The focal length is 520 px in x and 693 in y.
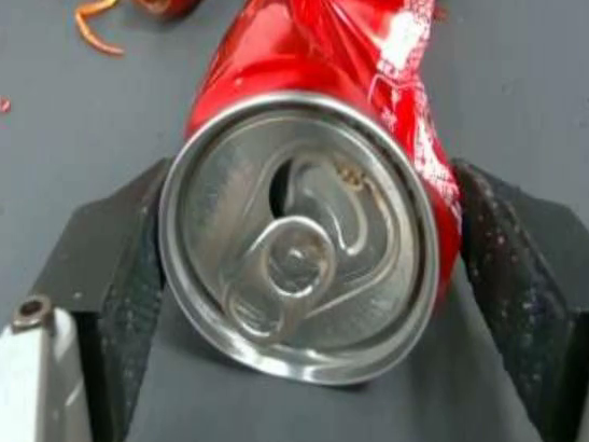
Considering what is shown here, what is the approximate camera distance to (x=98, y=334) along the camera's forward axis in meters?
0.083

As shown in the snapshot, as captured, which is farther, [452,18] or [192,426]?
[452,18]

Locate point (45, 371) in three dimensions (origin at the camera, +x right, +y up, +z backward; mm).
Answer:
(-34, -16, -71)

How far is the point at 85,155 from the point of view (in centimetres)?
16.6

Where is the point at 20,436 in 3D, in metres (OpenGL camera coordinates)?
(-0.034, -0.020, -0.063)

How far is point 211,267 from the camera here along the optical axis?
11.4 centimetres

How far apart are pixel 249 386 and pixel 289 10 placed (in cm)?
6.6

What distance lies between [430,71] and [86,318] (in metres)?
0.146

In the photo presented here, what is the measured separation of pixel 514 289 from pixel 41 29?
19.5 cm

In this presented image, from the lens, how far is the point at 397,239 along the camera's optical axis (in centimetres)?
10.7

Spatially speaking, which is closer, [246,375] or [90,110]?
[246,375]

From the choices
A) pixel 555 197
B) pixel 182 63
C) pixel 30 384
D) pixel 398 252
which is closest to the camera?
pixel 30 384

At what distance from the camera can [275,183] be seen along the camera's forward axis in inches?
4.20

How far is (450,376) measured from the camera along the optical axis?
0.125 metres

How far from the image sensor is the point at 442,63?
19.3 cm

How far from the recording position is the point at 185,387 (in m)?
0.122

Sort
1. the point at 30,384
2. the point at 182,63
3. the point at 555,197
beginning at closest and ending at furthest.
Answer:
the point at 30,384 → the point at 555,197 → the point at 182,63

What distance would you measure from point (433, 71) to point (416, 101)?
0.080 meters

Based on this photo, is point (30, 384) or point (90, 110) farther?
point (90, 110)

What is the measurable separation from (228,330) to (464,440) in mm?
55

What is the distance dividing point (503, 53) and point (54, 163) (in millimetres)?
165

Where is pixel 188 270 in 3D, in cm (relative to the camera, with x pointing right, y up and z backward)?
(-2.3, -0.8, -11.4)

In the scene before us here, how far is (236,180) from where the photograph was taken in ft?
0.349
